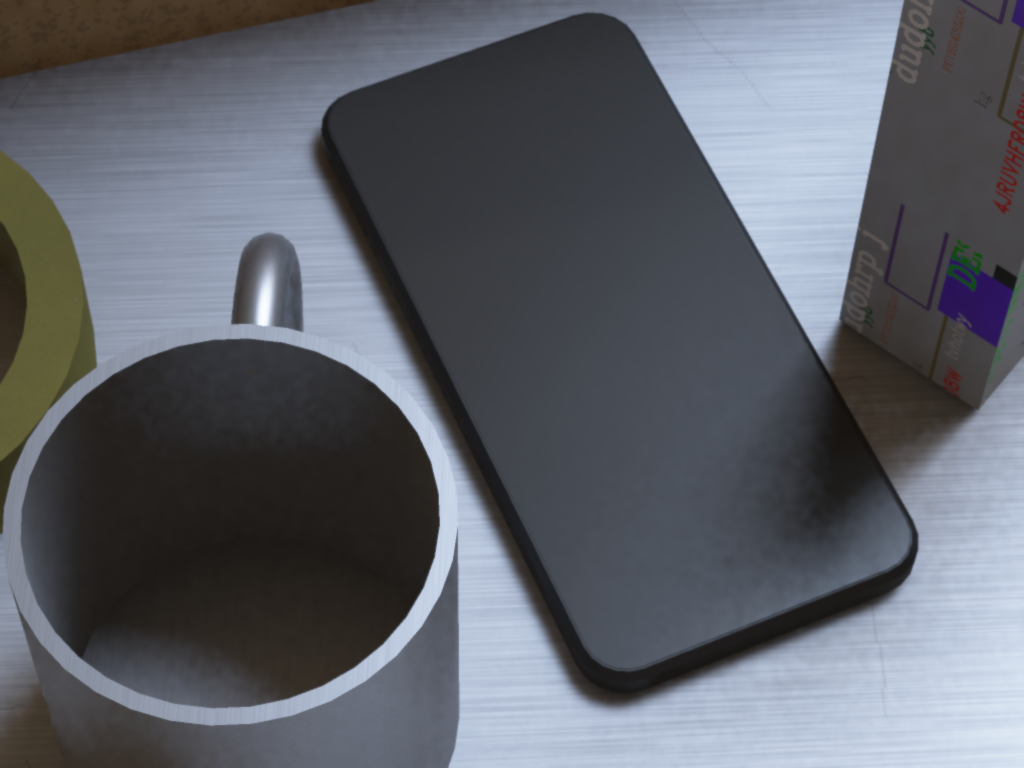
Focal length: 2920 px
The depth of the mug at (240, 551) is 57 cm.
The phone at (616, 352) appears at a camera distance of 59 cm.
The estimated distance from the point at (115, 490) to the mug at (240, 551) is 4 cm.
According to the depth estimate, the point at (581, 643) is 56 cm from the camera.
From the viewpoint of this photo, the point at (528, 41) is 63 cm away.
